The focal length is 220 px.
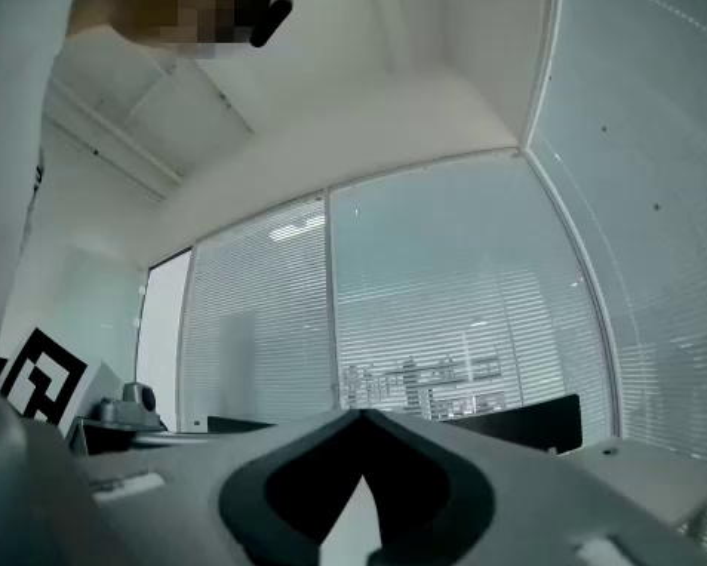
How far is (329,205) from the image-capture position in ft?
3.98

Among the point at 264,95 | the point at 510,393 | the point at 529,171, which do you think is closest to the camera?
the point at 510,393

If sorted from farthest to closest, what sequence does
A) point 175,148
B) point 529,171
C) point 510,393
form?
point 175,148, point 529,171, point 510,393

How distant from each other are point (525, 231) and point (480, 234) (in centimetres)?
21.5

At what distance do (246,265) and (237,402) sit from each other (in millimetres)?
762

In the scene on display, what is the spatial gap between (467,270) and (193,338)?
5.237 feet

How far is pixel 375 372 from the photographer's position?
862 millimetres

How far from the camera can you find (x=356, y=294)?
1.00 metres

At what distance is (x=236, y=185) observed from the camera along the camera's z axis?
1573mm

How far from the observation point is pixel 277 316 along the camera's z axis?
1.09 meters

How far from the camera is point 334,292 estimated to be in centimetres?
103.4

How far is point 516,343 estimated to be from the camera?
0.73 m

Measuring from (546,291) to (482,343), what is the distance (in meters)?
0.36

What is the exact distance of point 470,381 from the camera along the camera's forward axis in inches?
29.15

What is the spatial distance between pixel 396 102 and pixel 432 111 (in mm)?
297

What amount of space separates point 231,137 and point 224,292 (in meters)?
1.63

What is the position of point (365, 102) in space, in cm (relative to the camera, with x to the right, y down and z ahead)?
(7.8, -138.9, 146.4)

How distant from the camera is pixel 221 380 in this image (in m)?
1.07

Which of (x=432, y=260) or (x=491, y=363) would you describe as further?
(x=432, y=260)

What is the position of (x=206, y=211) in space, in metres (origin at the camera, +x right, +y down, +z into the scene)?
(-1.185, -0.586, 1.599)

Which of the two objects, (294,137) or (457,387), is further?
(294,137)

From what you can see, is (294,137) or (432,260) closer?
(432,260)

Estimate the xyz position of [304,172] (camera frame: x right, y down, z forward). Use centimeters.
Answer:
(-31.9, -71.5, 136.0)
